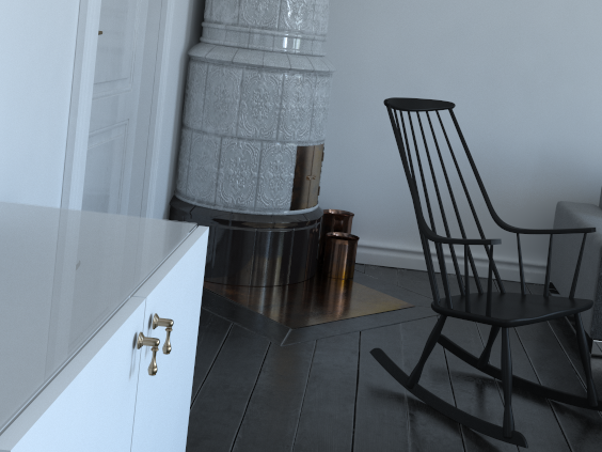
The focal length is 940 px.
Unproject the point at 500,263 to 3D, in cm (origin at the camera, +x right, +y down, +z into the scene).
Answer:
(107, 20, 504)

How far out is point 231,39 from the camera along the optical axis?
4329 mm

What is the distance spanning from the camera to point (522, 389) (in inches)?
138

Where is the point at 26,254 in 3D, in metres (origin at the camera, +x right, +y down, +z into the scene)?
(-2.52, 0.24, 9.08)

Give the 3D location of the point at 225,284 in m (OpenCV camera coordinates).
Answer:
(-0.34, 0.26, 4.46)

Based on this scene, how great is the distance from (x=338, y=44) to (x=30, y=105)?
8.37 ft

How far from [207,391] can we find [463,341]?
1.24 metres

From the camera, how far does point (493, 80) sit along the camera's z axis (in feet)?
15.9

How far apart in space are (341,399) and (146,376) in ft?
5.10

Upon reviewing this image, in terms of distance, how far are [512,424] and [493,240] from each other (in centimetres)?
57

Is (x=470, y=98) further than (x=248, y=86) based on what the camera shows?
Yes

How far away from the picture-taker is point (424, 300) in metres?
4.51

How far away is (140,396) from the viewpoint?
1.77 meters

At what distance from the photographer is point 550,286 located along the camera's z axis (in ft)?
16.1

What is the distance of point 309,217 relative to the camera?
4562 mm

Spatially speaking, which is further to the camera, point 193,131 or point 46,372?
point 46,372

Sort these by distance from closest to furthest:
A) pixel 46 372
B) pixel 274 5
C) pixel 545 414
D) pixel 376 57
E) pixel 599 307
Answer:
pixel 545 414, pixel 599 307, pixel 274 5, pixel 376 57, pixel 46 372

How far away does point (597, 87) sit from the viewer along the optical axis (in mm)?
4817

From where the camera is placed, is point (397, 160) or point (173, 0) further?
point (397, 160)

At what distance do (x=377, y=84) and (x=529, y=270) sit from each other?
129cm

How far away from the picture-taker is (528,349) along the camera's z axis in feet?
13.0

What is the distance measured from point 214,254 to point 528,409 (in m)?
1.72

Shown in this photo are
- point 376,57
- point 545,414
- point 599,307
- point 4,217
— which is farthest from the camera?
point 4,217
